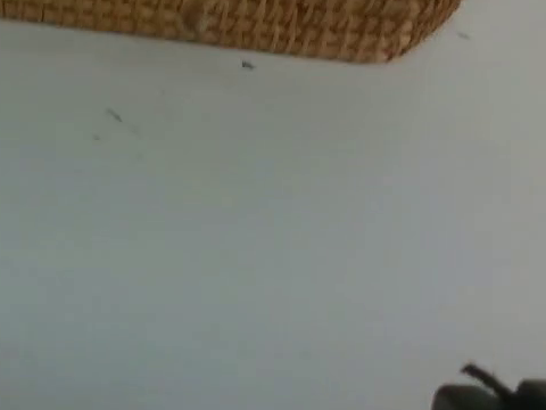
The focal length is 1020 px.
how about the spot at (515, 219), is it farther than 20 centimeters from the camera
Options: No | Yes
Yes
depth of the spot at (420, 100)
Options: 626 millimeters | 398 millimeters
398 millimeters
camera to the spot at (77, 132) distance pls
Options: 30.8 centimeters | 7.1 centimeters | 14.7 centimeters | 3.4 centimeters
30.8 centimeters
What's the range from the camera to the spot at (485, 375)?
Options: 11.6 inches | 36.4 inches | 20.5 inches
11.6 inches
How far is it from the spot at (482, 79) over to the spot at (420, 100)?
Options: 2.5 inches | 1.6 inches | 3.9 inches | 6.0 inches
1.6 inches
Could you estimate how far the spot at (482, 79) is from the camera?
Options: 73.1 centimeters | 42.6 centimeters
42.6 centimeters
